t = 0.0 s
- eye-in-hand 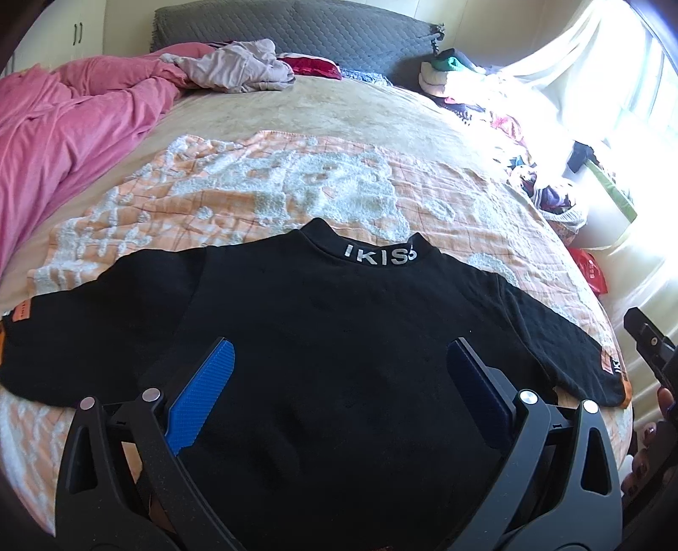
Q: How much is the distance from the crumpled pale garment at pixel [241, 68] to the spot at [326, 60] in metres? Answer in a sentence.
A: I get 0.781 m.
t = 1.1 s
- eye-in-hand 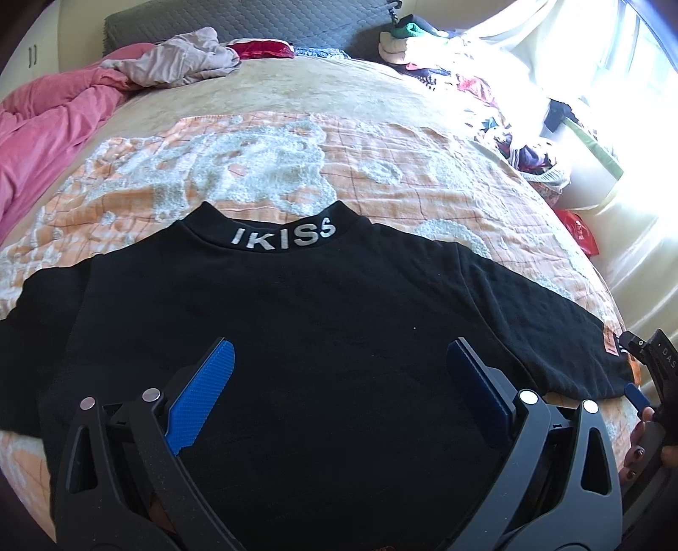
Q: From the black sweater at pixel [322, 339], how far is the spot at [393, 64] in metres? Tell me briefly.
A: Estimated: 1.762 m.
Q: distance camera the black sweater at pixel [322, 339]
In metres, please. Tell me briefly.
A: Approximately 0.177 m.
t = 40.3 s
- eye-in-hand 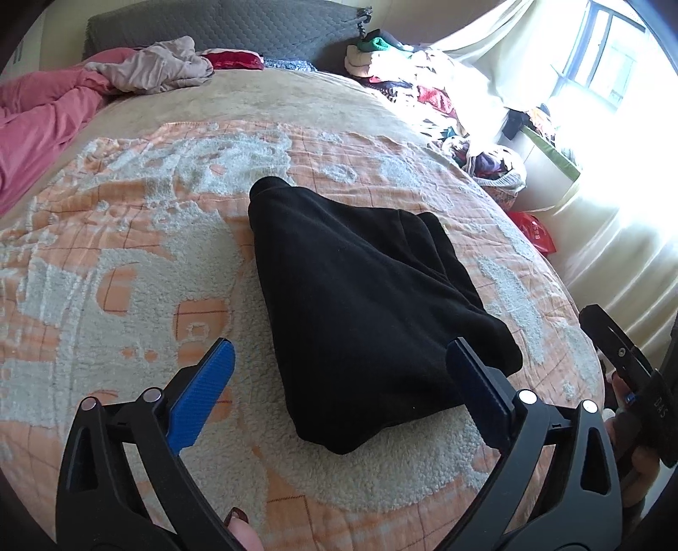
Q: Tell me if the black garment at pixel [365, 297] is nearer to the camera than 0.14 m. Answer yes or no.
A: No
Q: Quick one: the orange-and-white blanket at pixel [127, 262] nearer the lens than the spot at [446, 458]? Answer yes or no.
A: No
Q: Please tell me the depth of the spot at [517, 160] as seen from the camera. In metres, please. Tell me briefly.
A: Depth: 1.243 m.
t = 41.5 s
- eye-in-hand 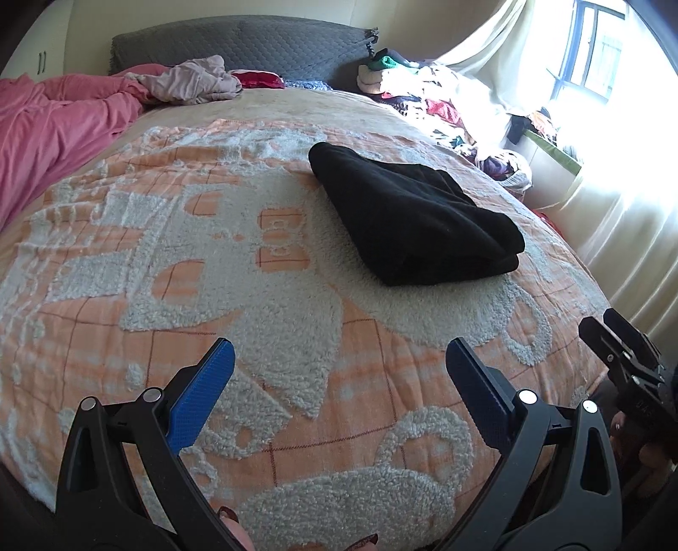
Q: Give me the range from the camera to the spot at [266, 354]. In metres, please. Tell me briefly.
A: Roughly 0.159 m.
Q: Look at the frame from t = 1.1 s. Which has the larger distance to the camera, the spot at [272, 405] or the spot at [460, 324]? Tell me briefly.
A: The spot at [460, 324].
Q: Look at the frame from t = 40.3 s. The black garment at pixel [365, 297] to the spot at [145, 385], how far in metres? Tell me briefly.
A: Roughly 0.181 m in a straight line.
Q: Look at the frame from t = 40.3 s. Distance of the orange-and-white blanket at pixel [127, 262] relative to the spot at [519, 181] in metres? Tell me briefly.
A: Around 1.694 m, point to point.
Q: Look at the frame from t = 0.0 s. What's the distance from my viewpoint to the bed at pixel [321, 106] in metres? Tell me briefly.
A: Maybe 0.739 m.
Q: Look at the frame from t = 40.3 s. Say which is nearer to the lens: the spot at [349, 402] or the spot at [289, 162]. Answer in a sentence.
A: The spot at [349, 402] is closest.
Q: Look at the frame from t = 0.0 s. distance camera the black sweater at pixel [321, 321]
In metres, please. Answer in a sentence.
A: I'd estimate 0.229 m.
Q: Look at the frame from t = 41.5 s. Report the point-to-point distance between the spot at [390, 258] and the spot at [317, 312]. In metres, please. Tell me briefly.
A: Close to 0.072 m.
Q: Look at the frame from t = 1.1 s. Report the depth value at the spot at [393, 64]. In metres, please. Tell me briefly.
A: Somewhere near 1.247 m.
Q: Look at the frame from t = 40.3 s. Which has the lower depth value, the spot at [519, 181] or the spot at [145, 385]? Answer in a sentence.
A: The spot at [145, 385] is closer to the camera.
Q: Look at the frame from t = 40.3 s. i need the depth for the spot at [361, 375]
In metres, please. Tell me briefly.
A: Roughly 0.130 m from the viewpoint.
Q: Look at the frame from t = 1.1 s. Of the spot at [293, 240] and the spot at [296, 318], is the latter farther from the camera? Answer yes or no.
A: No
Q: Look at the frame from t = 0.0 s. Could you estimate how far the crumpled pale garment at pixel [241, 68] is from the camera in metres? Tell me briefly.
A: Somewhere near 0.714 m.
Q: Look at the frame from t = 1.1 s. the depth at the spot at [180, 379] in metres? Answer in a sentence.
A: The depth is 0.074 m.
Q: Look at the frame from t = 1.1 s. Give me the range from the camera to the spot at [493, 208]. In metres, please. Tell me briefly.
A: Maybe 0.344 m.
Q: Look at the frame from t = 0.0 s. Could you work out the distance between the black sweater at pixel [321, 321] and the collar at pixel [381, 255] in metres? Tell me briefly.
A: 0.109 m or so.
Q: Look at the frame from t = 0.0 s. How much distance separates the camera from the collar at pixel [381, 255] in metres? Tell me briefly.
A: Around 0.292 m.
